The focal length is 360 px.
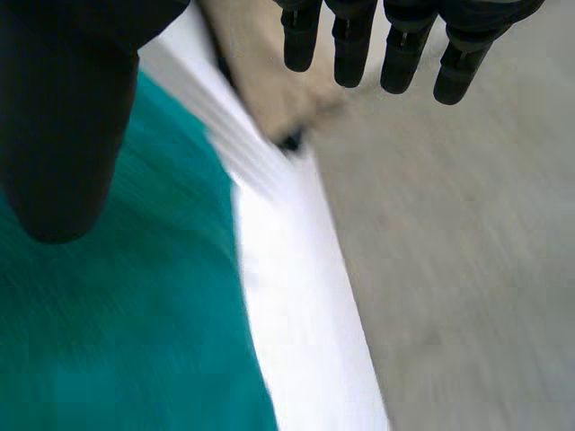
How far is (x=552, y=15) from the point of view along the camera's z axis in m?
0.678

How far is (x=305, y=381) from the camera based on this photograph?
0.337 metres

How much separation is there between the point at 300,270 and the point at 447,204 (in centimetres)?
35.1

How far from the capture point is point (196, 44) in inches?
16.67

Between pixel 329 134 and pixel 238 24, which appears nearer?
pixel 238 24

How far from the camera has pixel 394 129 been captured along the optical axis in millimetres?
754

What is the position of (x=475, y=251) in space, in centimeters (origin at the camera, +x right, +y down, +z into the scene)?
(32.3, 6.6, 59.4)

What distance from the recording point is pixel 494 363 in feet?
1.730

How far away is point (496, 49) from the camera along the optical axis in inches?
27.88

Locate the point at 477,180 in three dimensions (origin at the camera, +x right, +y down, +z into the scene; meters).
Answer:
(0.348, -0.059, 0.634)

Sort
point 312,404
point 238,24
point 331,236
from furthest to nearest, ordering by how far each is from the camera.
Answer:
point 331,236 > point 238,24 > point 312,404

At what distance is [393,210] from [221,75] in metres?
0.413

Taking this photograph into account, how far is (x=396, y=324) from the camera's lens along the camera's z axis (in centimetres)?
61.3

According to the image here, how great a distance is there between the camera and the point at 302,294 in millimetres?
423

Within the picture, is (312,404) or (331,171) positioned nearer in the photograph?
(312,404)

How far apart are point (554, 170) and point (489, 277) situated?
210mm

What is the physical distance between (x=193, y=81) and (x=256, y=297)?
0.242 metres
